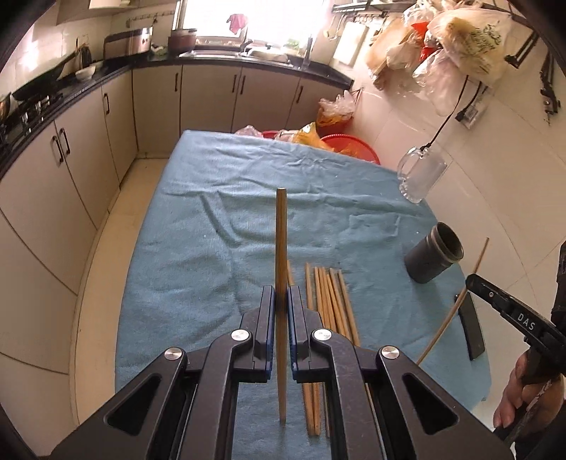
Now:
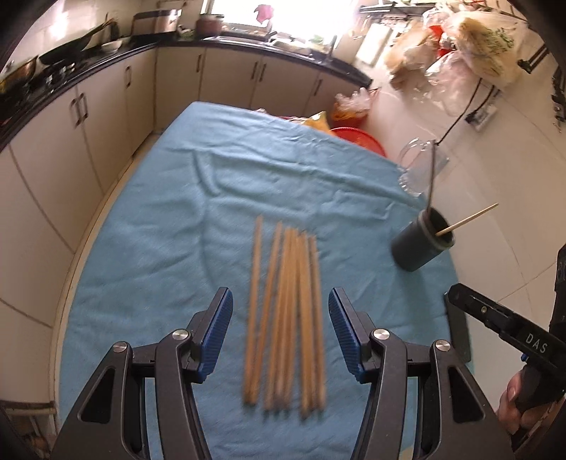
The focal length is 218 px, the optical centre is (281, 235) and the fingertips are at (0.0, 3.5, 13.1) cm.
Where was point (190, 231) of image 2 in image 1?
[223, 290]
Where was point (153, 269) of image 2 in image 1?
[196, 337]
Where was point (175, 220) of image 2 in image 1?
[205, 280]
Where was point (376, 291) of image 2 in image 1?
[400, 309]
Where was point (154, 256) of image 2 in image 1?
[194, 323]
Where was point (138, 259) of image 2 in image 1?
[178, 329]
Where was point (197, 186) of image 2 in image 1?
[216, 236]
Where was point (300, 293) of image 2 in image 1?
[339, 329]
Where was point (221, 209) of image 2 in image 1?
[248, 260]
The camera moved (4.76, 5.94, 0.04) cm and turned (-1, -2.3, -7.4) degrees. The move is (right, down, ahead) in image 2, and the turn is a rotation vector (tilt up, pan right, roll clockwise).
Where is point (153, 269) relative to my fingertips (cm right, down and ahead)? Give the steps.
Same point in image 1: (196, 337)
Lens distortion: too large to triangulate
Depth by eye: about 21.9 cm
Right of the camera: about -14.8 cm
Down from the camera: about 3.9 cm
From the fingertips = (right, down, depth) - fingertips = (-14.8, 3.9, 21.9) - (0.0, 3.5, 13.1) = (-14.8, 0.4, 8.8) cm
Between the fingers? no
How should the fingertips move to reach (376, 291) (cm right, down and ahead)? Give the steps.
Same point in image 1: (400, 309)
Lens distortion: too large to triangulate
Depth by eye: about 30.3 cm
Right of the camera: about 14.6 cm
Down from the camera: about 8.4 cm
From the fingertips = (right, down, depth) - fingertips = (14.6, 8.4, 30.3) - (0.0, 3.5, 13.1) = (14.6, 4.9, 17.2) cm
Between the fingers? no
